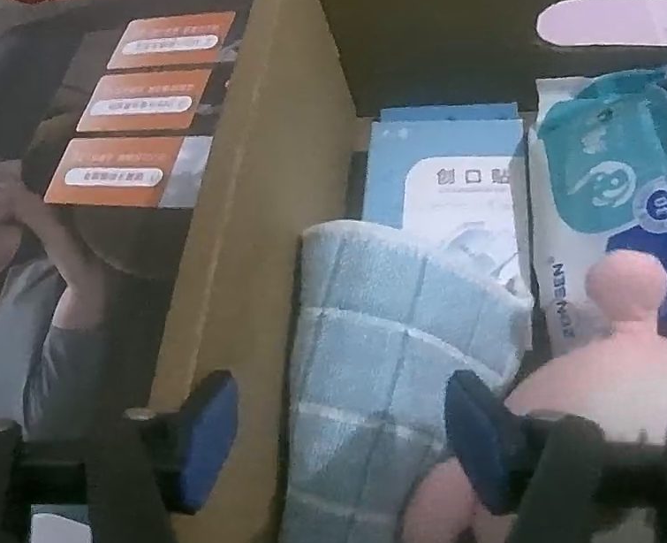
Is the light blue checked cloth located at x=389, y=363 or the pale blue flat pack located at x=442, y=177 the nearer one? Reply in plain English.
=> The nearer one is the light blue checked cloth.
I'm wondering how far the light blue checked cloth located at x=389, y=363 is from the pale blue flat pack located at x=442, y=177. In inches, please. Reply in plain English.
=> Just about 4.0 inches.
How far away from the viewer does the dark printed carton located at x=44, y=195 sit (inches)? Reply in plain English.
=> 16.9 inches.
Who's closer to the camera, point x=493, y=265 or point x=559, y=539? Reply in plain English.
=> Point x=559, y=539 is the nearer one.
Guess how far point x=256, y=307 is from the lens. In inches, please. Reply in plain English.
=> 7.8 inches or so.
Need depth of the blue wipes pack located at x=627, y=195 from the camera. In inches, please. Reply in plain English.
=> The blue wipes pack located at x=627, y=195 sits about 8.7 inches away.
